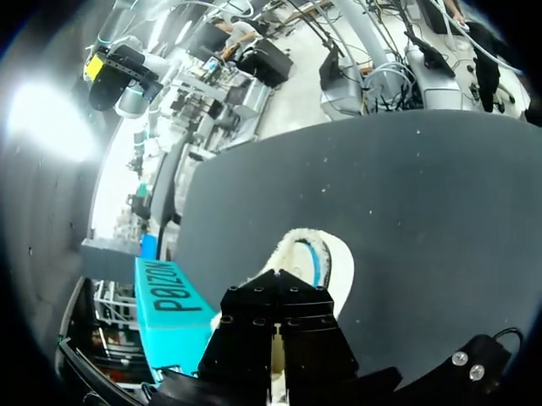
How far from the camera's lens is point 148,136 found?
1.057 m

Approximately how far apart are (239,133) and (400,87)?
171.9 cm

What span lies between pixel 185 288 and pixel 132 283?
151.9cm

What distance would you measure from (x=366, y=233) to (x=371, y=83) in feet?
2.820

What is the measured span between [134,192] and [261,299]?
5402mm

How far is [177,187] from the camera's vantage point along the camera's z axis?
1087 mm

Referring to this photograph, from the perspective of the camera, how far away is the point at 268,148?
0.318 meters

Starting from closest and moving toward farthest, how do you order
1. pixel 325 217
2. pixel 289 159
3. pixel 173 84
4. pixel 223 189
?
pixel 325 217
pixel 289 159
pixel 223 189
pixel 173 84

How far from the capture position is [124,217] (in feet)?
12.214

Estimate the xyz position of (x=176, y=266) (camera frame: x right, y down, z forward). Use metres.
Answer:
(-0.348, 0.203, 0.532)

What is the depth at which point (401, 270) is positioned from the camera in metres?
0.129

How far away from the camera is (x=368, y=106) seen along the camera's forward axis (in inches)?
29.22

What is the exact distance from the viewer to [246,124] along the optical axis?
1858 mm

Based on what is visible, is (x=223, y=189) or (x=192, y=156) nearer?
(x=223, y=189)

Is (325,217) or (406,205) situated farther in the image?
(325,217)

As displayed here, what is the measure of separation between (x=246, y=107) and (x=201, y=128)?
1.425 meters

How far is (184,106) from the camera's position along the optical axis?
2.713 metres

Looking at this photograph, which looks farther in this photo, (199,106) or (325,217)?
(199,106)

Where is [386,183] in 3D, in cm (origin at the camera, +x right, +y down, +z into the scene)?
(11.4, -2.5, 15.9)

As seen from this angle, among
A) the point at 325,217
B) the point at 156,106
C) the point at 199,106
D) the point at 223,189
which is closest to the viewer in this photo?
the point at 325,217

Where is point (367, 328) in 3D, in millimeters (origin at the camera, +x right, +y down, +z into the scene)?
(92, 122, 132)

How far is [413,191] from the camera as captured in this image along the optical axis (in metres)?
0.136

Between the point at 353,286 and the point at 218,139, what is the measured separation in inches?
104.02
